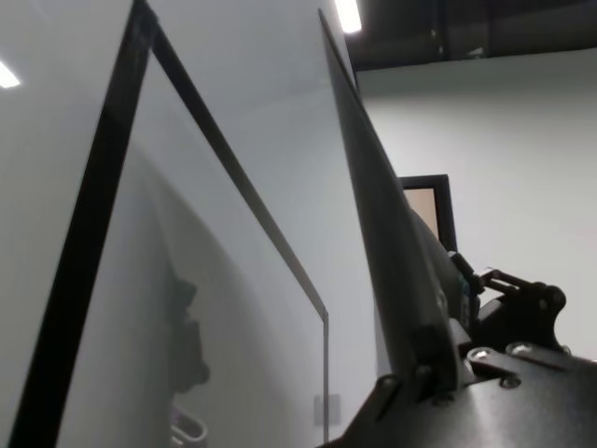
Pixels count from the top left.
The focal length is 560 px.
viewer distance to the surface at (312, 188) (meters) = 0.461
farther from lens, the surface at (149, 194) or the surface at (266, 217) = surface at (266, 217)
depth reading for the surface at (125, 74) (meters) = 0.194
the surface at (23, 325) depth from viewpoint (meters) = 0.138
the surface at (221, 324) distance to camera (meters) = 0.251
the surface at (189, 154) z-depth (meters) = 0.235
